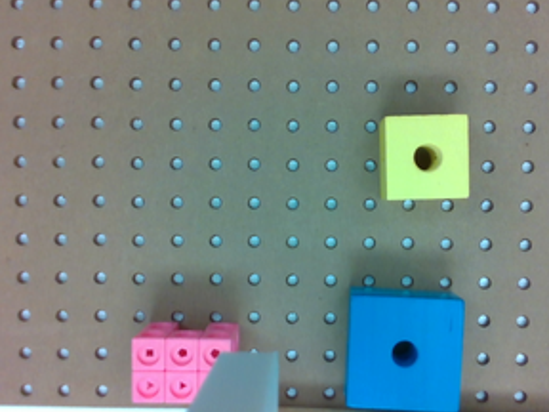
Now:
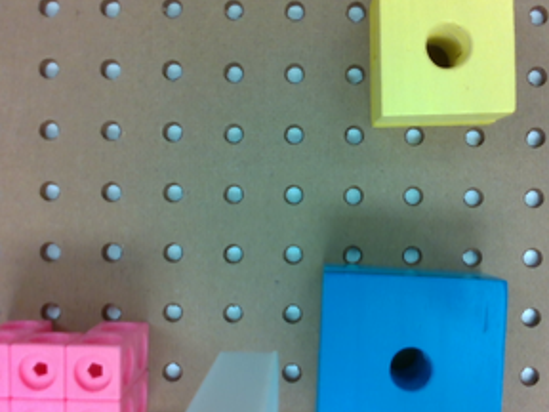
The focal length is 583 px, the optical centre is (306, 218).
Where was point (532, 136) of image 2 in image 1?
[485, 204]
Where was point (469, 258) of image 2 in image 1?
[444, 282]
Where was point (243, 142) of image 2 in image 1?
[298, 209]
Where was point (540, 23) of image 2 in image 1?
[491, 132]
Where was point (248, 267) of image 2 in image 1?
[302, 289]
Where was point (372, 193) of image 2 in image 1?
[381, 241]
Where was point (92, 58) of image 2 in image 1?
[203, 156]
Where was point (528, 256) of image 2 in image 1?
[482, 281]
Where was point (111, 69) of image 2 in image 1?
[215, 163]
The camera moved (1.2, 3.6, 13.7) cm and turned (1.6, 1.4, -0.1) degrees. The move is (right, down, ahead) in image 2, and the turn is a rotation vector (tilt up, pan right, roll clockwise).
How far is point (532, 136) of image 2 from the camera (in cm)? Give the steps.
Match in image 1: (485, 204)
Lens distortion: small
With the camera's turn undone = (485, 204) rotated by (-1.6, -1.4, 0.1) degrees = (469, 221)
Disparity in y = 221 - 136 = 85 px
Pixels from centre = 221 - 218 = 3 px
Depth = (focal length * move down - pixels from centre * move ahead) / disparity = (583 * 3.6 - 3 * 13.7) / 85 = (2098.8 - 41.1) / 85 = 2057.7 / 85 = 24.2 cm
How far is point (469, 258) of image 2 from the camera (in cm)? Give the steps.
Match in image 1: (444, 282)
Lens distortion: small
With the camera's turn undone = (444, 282) rotated by (-1.6, -1.4, 0.1) degrees = (429, 298)
Disparity in x = 429 - 469 = -40 px
Pixels from centre = 429 - 306 = 123 px
Depth = (focal length * move right - pixels from centre * move ahead) / disparity = (583 * 1.2 - 123 * 13.7) / (-40) = (699.6 - 1685.1) / (-40) = -985.5 / (-40) = 24.6 cm
